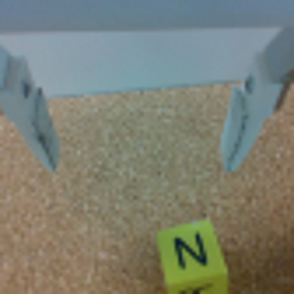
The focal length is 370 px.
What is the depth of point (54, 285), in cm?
24.4
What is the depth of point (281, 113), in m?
0.331
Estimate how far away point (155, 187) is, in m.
0.291
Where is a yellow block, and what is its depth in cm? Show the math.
Position in the image: (190, 260)
Endpoints: (162, 267), (217, 256)
Span in the image = √((217 - 162)² + (267 - 256)²) = 56 px
True span ≈ 3.1 cm
Depth = focal length · true span / span in the image = 370 · 3.1 / 56 = 20.5 cm
